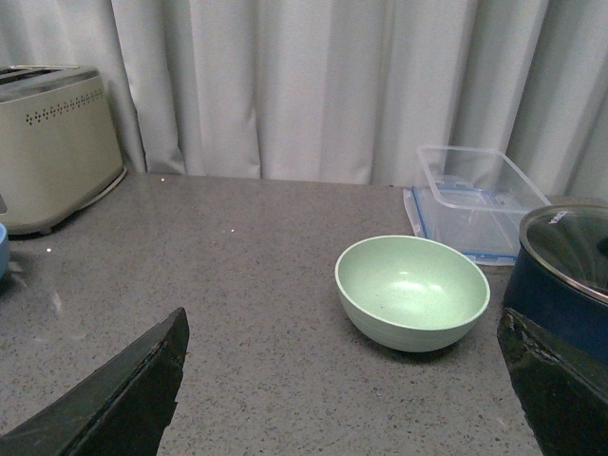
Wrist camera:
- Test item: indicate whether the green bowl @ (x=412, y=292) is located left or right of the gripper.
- right
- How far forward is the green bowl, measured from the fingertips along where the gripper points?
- 9.3 inches
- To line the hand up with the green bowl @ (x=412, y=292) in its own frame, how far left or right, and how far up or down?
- 4.1 inches right and 7.2 inches down
